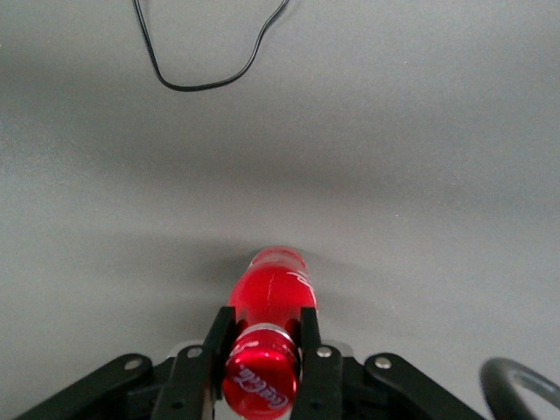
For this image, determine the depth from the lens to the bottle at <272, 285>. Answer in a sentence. In this image, the depth of the bottle at <272, 285> is roughly 0.162 metres.
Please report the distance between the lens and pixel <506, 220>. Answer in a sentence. In camera coordinates, pixel <506, 220> has a depth of 0.287 metres.
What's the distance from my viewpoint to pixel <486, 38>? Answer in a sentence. Measured from the camera, pixel <486, 38> is 0.285 metres away.
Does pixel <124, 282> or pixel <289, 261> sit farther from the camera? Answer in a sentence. Of the two, pixel <124, 282> and pixel <289, 261>, the farther is pixel <124, 282>.
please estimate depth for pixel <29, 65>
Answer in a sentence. The camera sees pixel <29, 65> at a depth of 0.281 metres.
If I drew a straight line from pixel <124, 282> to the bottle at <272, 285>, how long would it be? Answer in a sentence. A string stretched from pixel <124, 282> to the bottle at <272, 285> would measure 0.180 metres.
